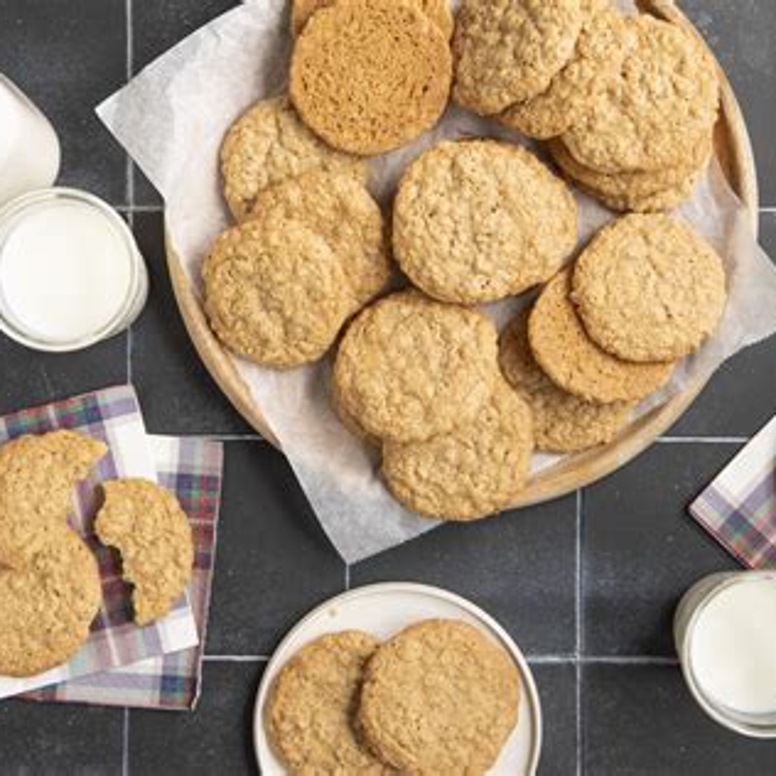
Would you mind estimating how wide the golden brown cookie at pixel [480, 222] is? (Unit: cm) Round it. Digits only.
7
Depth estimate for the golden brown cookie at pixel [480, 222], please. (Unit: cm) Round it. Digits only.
75
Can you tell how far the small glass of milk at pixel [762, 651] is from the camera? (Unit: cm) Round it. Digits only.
81
